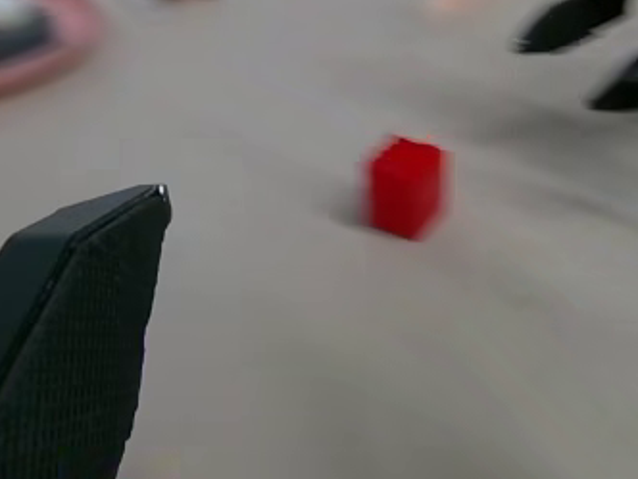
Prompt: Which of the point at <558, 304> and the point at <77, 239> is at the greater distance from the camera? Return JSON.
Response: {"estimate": "point at <558, 304>"}

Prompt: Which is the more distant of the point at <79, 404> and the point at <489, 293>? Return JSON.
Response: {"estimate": "point at <489, 293>"}

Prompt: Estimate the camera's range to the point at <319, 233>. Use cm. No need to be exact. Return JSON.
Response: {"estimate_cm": 38}

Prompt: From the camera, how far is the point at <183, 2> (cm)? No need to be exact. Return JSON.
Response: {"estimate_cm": 67}

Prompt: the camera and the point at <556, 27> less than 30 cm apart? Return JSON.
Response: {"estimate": false}

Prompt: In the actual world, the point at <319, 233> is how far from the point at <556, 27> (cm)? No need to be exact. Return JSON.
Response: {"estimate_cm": 17}

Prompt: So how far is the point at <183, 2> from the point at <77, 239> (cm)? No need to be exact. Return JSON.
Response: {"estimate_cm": 63}

